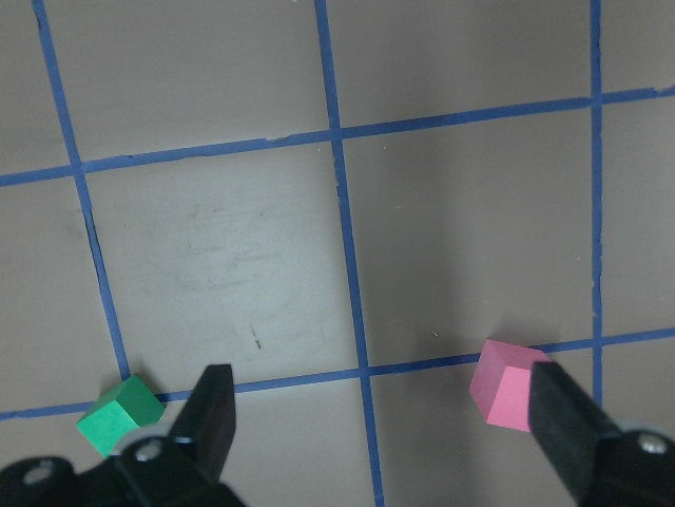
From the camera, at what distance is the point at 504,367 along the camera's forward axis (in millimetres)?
445

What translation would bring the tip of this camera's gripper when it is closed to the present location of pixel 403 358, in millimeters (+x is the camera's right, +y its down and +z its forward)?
(47, 70, 341)

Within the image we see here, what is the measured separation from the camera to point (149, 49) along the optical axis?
42.7 cm

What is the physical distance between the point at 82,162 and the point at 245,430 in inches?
12.05

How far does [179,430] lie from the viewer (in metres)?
0.109

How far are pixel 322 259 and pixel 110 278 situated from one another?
0.669 feet

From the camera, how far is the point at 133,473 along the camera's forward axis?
0.091m

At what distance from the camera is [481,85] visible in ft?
1.452

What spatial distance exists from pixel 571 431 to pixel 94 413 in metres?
0.453

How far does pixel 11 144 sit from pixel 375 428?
44.2 cm

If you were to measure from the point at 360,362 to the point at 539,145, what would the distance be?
0.271 m

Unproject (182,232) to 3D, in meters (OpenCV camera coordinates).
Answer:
(-0.153, -0.018, 0.464)

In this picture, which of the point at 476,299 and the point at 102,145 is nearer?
the point at 102,145

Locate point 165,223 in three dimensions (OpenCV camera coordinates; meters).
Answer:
(-0.170, -0.026, 0.462)

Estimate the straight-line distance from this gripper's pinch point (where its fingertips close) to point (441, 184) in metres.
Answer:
0.328

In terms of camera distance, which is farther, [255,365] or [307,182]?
[255,365]

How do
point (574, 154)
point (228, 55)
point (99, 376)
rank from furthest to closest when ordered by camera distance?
point (99, 376) > point (574, 154) > point (228, 55)

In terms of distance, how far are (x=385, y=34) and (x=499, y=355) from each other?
12.18 inches

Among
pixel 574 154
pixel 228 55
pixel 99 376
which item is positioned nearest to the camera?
pixel 228 55

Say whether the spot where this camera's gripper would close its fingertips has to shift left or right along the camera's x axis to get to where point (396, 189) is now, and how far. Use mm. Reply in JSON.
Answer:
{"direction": "right", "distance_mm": 35}

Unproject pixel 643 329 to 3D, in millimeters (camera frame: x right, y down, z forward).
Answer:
(303, 79, 500)

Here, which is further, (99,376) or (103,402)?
(99,376)

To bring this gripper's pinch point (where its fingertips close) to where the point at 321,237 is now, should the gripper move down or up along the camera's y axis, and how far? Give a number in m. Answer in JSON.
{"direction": "up", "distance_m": 0.052}

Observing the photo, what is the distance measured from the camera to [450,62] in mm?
437

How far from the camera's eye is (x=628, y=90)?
44.7 centimetres

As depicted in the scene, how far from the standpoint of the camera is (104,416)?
45.3 centimetres

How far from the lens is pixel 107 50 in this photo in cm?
42.7
